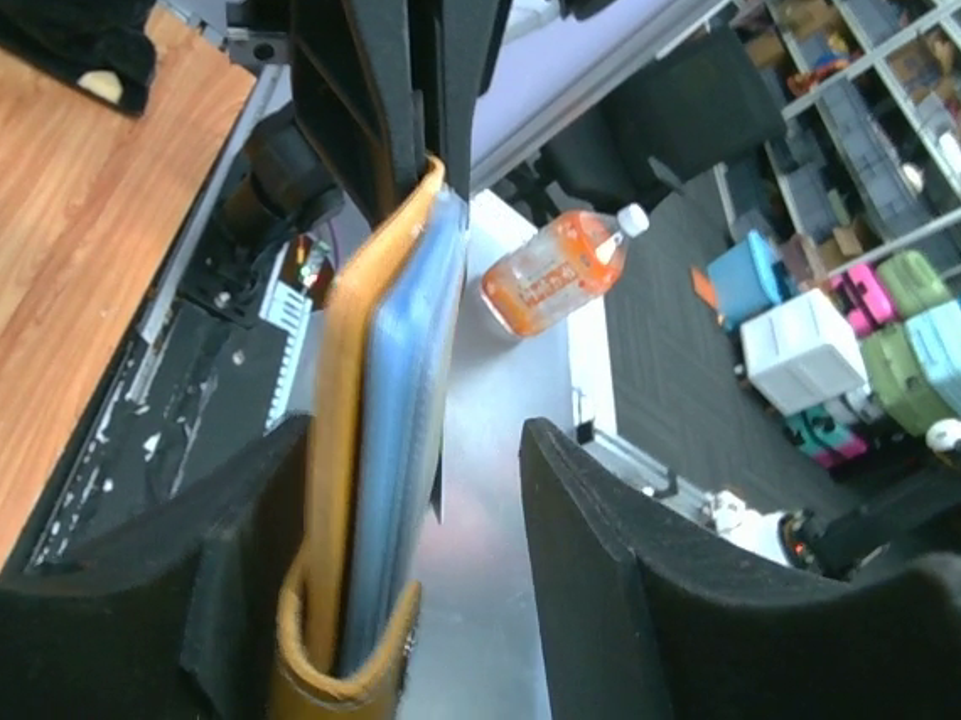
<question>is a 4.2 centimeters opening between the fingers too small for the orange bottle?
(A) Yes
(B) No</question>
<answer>A</answer>
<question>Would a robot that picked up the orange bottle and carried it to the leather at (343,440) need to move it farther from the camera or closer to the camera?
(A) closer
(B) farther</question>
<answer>A</answer>
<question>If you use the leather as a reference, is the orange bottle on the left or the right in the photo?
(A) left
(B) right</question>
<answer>B</answer>
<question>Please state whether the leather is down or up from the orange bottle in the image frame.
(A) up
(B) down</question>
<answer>B</answer>
